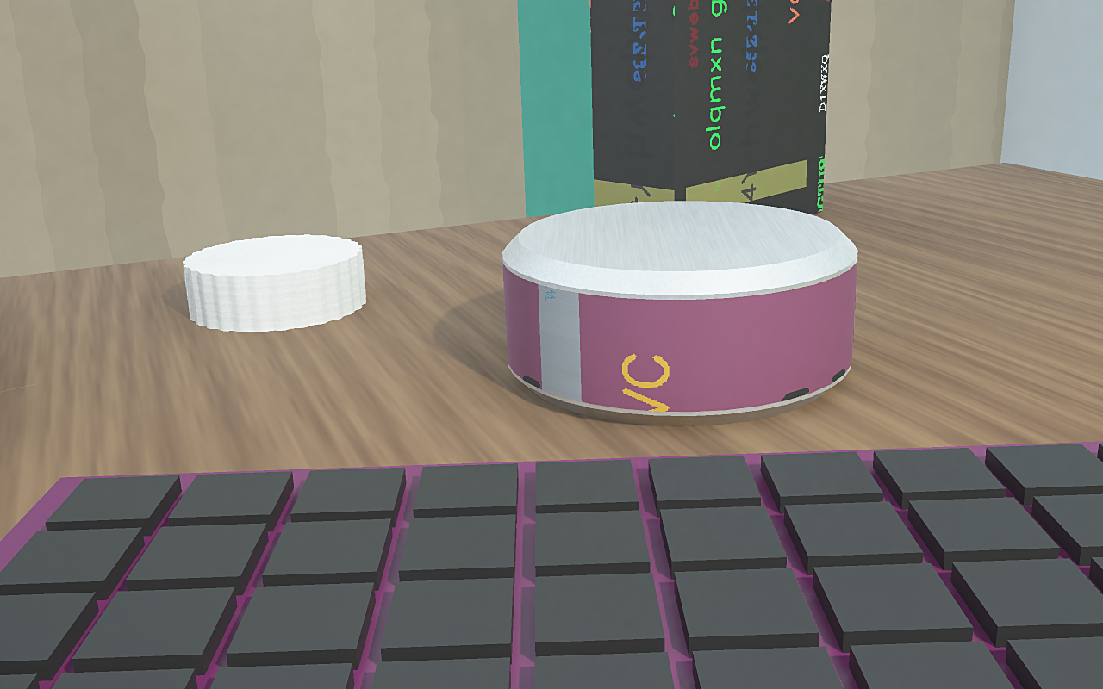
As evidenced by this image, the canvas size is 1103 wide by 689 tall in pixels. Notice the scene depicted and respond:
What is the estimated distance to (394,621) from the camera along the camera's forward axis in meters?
0.145

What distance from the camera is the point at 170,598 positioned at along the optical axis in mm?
152

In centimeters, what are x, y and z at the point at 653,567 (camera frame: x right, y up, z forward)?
(1.5, -3.2, 16.1)

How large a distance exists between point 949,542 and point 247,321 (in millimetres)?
222

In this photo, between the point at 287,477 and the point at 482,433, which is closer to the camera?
the point at 287,477

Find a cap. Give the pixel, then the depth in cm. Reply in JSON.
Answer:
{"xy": [275, 282], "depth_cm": 32.2}

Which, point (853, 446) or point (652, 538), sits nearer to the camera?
point (652, 538)

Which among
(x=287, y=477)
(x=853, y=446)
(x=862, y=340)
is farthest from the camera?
(x=862, y=340)

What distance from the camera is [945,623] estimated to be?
140 millimetres

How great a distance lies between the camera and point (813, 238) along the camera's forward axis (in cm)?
26.1

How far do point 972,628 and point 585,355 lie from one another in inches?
4.73

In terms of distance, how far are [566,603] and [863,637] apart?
38 mm

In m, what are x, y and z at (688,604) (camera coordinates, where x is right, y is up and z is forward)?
(0.018, -0.034, 0.146)

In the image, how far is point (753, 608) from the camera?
5.70 inches

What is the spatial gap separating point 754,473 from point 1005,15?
4191 millimetres

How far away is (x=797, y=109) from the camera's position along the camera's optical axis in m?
0.431

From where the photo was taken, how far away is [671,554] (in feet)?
0.522

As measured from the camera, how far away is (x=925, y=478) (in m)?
0.180
